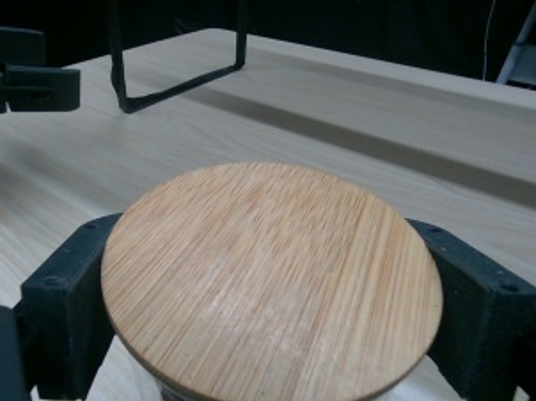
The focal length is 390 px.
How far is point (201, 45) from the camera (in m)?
0.606
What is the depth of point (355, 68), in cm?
53.0
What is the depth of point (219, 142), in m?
0.339
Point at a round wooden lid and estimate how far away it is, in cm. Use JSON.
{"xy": [272, 286], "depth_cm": 6.3}
